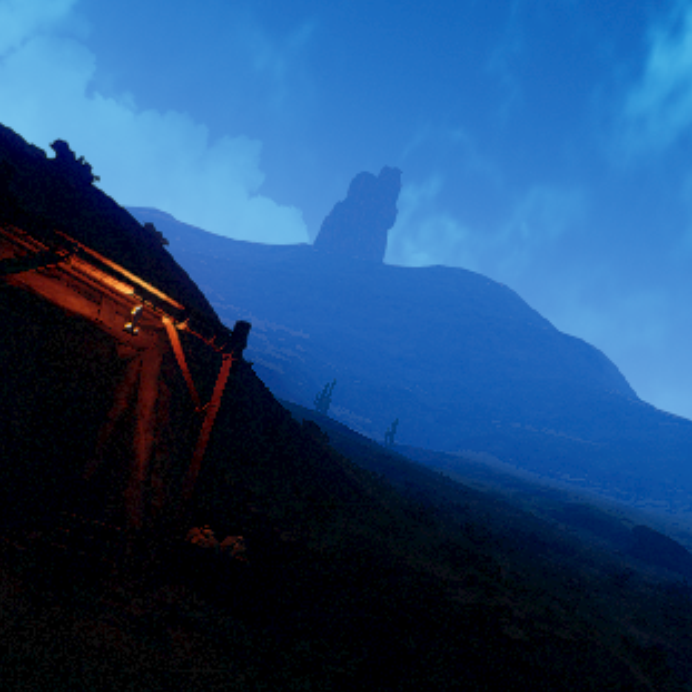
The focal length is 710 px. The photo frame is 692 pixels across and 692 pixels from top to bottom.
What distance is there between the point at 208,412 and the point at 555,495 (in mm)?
64037

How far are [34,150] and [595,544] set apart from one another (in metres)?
45.7

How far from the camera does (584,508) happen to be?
6185 cm

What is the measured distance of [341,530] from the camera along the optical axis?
13.6 metres

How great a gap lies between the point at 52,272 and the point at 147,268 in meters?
4.09

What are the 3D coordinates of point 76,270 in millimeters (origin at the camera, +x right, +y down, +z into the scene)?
(-4588, -1255, 11932)

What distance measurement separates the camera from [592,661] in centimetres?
1116

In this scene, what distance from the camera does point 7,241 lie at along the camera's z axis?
38.2 feet

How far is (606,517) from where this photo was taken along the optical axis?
201ft

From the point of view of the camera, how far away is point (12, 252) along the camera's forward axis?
11.6 meters

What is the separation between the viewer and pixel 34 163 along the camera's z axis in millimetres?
15249

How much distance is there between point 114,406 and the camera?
539 inches

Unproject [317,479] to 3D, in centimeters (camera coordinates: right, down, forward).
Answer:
(-77, 329, 1719)

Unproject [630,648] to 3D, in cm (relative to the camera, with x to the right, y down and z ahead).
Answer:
(593, 638, 1485)

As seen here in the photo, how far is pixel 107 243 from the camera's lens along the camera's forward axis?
51.5 ft
